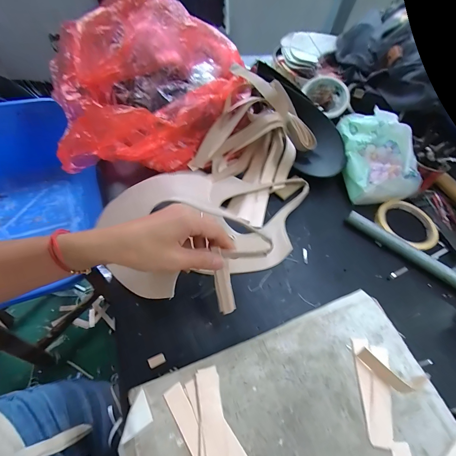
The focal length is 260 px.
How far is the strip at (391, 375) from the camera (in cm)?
27.3
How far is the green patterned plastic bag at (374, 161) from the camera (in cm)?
44.2
